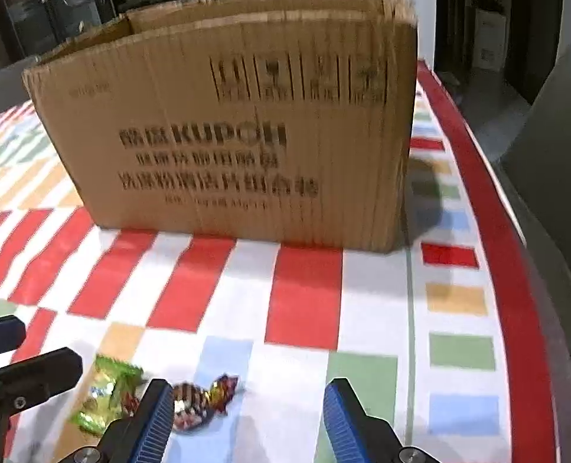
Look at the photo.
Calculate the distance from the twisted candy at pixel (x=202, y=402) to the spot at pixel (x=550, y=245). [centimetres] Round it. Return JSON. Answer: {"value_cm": 69}
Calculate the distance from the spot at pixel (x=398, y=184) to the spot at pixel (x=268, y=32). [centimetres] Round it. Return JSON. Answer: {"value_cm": 10}
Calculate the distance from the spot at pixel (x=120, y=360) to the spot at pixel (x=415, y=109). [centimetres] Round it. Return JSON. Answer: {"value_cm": 39}
